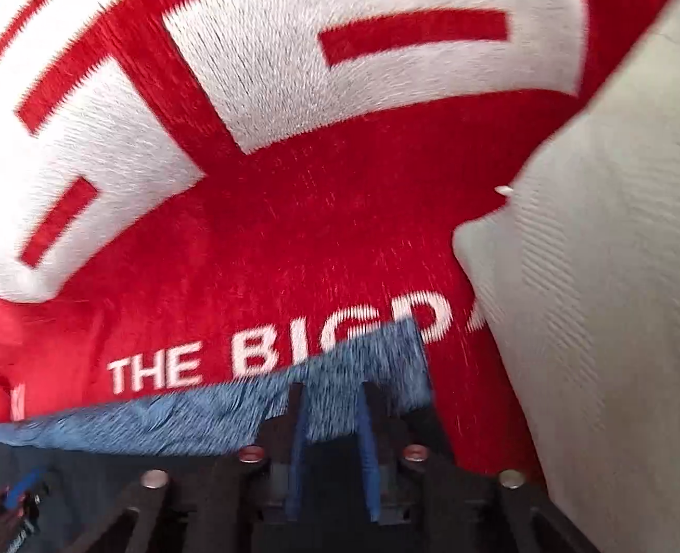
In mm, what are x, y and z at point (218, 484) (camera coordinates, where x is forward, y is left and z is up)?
(58, 28, -46)

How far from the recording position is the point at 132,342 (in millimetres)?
181

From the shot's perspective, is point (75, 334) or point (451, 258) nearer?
point (451, 258)

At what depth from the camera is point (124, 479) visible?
0.142m

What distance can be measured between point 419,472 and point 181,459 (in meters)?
0.145

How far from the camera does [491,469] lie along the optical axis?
0.118m

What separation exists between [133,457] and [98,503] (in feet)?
0.215

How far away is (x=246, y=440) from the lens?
140 mm

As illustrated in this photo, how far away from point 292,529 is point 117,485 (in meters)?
0.132

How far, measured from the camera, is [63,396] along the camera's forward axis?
7.36 inches

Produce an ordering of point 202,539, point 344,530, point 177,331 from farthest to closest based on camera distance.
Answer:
point 177,331 > point 344,530 > point 202,539

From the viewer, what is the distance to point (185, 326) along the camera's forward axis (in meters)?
0.175

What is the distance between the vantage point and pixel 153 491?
0.170ft

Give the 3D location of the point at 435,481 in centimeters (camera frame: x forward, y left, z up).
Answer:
(6.1, -2.3, -4.7)

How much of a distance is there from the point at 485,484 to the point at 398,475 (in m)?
0.022

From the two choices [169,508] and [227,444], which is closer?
[169,508]

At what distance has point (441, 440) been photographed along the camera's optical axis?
0.397 ft
